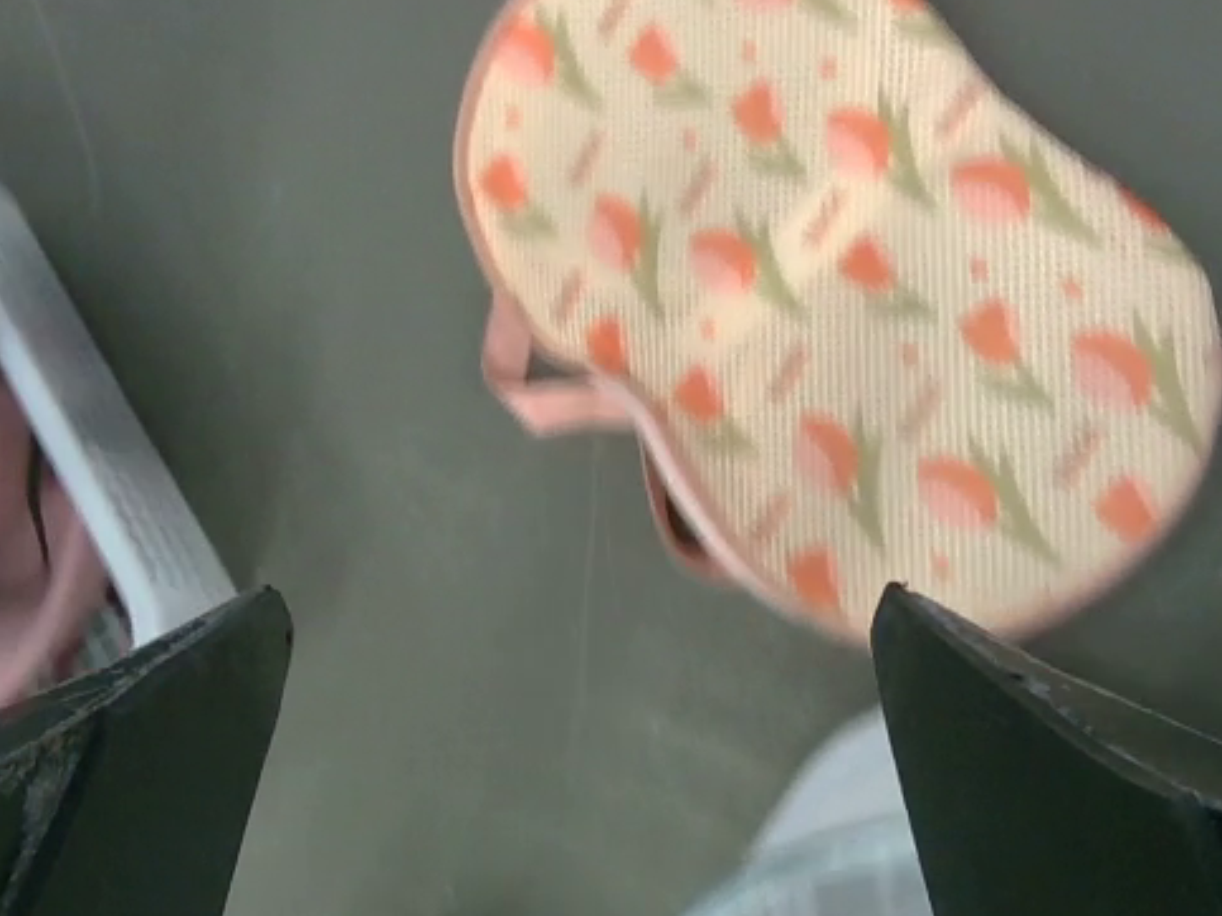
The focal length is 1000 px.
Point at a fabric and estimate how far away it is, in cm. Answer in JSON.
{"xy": [899, 340], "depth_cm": 35.5}
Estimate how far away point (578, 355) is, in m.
0.402
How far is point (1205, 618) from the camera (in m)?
0.351
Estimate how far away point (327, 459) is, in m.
0.467
